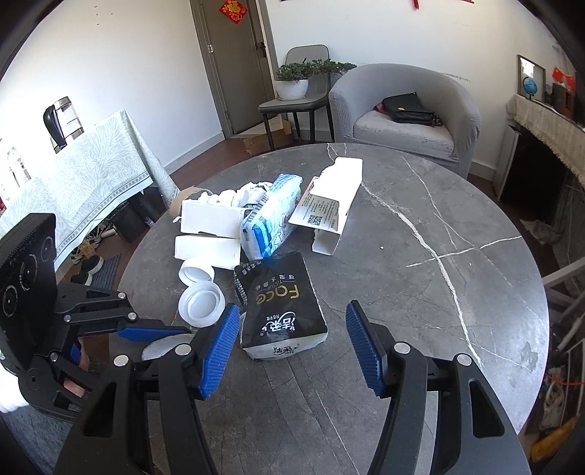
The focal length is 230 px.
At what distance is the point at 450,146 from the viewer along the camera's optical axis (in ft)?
2.370

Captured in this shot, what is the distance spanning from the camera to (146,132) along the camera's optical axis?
4.892ft

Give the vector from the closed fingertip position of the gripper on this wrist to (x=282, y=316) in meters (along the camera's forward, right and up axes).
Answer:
(0.002, -0.007, -0.006)

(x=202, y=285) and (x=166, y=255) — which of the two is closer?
(x=202, y=285)

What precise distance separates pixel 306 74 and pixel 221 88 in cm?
131.1

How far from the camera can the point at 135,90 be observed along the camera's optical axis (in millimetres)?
1197

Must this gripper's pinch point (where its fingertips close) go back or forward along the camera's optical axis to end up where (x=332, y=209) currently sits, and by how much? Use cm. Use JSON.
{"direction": "forward", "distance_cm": 3.4}

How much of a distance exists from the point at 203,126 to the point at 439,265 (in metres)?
2.442

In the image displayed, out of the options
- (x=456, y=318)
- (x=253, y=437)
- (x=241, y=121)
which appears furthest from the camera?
(x=241, y=121)

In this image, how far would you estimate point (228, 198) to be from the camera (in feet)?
0.746

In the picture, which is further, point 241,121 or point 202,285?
point 241,121

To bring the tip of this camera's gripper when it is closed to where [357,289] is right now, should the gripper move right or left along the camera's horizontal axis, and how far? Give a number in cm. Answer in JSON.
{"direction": "right", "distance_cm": 5.0}

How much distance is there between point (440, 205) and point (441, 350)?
171 millimetres

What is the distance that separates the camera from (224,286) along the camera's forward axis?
18.8 centimetres

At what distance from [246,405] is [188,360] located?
7.7cm

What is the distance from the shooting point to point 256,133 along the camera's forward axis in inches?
86.18

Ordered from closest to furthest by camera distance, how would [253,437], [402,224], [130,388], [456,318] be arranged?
[130,388] < [253,437] < [456,318] < [402,224]

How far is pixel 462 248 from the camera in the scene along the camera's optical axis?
0.172 meters

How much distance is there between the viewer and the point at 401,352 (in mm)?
72

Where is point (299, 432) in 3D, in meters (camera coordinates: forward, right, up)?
(0.101, 0.005, -0.112)

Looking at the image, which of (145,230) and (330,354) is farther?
(145,230)

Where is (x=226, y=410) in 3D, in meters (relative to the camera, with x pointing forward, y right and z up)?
(0.115, -0.043, -0.108)

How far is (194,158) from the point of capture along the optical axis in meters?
2.018

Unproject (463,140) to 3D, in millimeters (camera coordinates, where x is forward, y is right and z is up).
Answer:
(658, 719, 443)

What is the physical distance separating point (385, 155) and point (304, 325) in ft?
1.007

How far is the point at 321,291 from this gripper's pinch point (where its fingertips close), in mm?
48

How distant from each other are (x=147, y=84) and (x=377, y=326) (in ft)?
7.458
